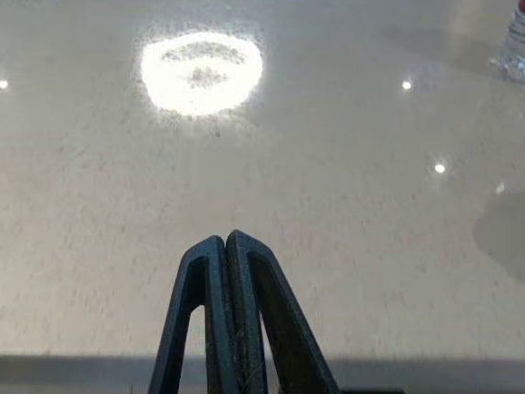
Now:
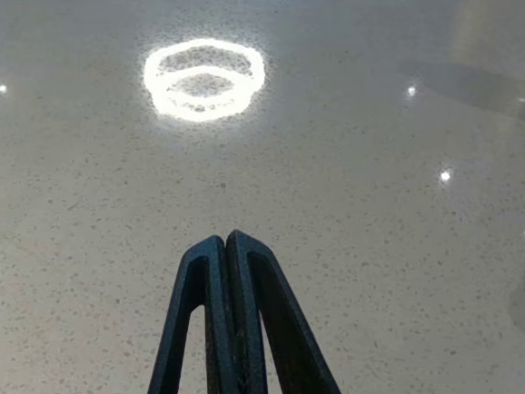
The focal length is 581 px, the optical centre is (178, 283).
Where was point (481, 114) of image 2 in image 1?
[455, 73]
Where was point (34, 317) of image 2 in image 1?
[48, 242]
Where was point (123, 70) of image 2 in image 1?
[125, 37]
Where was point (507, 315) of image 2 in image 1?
[471, 238]
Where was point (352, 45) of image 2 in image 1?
[338, 15]
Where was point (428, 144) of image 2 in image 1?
[406, 100]
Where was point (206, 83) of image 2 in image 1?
[202, 48]
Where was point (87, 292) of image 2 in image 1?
[96, 222]
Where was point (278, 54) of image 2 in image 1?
[269, 23]
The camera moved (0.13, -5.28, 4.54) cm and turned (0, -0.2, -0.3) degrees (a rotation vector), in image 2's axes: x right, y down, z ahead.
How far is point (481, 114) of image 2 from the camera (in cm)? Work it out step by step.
In image 1: (455, 73)
Lens distortion: small
Without the rotation = (455, 73) rotated by (0, 0.2, 0.3) degrees = (459, 74)
Shift in y = 74 − 114 = -40 px
Pixels from centre = 74 − 283 = -209 px
Depth = (focal length × move down − pixels from centre × move ahead) ÷ shift = (581 × (-5.28) − (-209) × 4.54) ÷ (-40) = (-3067.68 − (-948.86)) ÷ (-40) = -2118.82 ÷ (-40) = 53.0 cm
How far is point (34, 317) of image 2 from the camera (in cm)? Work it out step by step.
In image 1: (48, 242)
Lens distortion: small
Without the rotation = (48, 242) rotated by (0, 0.2, 0.3) degrees = (50, 241)
Shift in y = 241 − 317 = -76 px
Pixels from centre = 241 − 283 = -42 px
Depth = (focal length × move down − pixels from centre × move ahead) ÷ shift = (581 × (-5.28) − (-42) × 4.54) ÷ (-76) = (-3067.68 − (-190.68)) ÷ (-76) = -2877 ÷ (-76) = 37.9 cm
